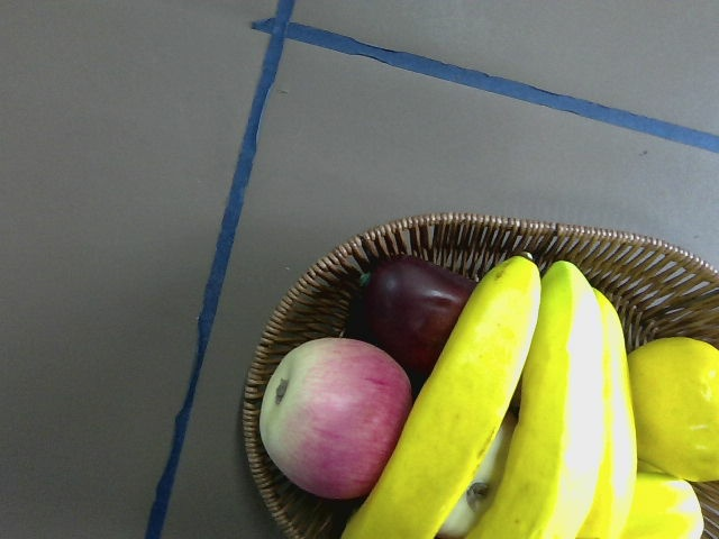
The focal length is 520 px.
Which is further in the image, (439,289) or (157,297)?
(157,297)

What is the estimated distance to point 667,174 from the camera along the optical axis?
331 mm

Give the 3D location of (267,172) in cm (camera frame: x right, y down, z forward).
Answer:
(-5.9, -6.0, 32.7)

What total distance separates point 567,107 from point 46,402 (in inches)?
15.14

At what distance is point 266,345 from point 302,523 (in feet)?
0.354

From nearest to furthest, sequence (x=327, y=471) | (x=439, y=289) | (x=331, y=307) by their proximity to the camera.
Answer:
(x=327, y=471)
(x=439, y=289)
(x=331, y=307)

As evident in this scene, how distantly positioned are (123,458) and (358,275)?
19.9 centimetres

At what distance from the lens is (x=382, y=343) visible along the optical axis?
0.286 metres

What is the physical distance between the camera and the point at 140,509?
0.342m

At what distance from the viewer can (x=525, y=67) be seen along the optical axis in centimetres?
32.5

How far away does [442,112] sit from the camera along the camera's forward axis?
1.070 ft

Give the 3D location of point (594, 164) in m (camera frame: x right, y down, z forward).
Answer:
(0.149, -0.066, 0.330)

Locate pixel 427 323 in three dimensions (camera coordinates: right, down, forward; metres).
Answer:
(0.035, 0.029, 0.273)

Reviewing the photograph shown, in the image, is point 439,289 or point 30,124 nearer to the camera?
point 439,289

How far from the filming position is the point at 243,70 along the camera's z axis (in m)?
0.323

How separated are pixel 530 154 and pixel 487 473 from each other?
0.194 metres

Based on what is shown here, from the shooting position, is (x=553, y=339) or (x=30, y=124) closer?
(x=553, y=339)

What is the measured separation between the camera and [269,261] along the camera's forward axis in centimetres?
33.1

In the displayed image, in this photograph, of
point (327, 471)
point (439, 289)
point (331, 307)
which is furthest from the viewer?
point (331, 307)

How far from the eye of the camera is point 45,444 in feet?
1.113

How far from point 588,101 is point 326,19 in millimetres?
172

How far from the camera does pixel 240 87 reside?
323 millimetres

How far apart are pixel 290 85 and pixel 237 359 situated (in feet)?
0.581
